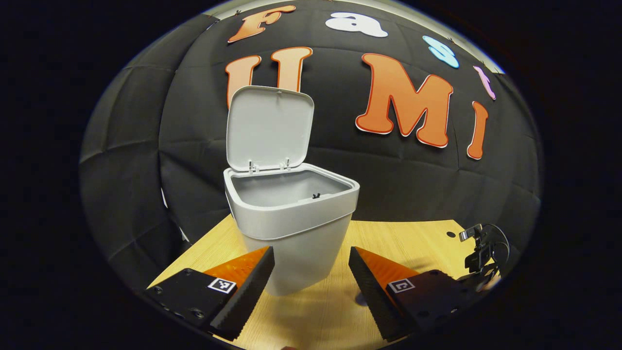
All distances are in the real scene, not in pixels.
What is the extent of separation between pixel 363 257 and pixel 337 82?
1.582 feet

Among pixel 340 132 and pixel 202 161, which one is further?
pixel 202 161

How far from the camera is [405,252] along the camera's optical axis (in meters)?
0.390

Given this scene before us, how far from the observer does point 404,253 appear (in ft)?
1.275

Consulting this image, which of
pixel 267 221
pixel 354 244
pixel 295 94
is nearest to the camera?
pixel 267 221

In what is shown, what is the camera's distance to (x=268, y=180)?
0.370 metres

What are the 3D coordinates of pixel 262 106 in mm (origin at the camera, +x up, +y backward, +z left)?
(173, -293, 107)

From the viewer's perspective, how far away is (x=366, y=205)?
0.547m

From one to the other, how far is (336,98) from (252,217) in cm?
42.1

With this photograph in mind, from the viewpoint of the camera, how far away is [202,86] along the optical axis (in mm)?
417

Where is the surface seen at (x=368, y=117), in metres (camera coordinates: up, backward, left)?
(0.200, -0.405, -0.171)

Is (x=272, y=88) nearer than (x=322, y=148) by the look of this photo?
Yes

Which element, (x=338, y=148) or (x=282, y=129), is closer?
(x=282, y=129)

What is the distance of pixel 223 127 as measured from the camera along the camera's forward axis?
0.491 meters

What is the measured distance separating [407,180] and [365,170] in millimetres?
173

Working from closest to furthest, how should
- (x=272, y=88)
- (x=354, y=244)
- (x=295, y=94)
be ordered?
(x=272, y=88) < (x=295, y=94) < (x=354, y=244)

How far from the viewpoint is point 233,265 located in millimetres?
92

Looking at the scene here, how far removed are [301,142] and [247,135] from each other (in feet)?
0.481

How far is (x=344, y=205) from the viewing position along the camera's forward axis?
23.5 centimetres

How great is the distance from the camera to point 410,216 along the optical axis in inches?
21.36

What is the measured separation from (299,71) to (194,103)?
0.459 meters

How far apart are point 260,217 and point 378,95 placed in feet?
1.521

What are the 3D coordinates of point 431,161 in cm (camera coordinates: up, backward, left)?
(6.3, -42.6, -43.4)
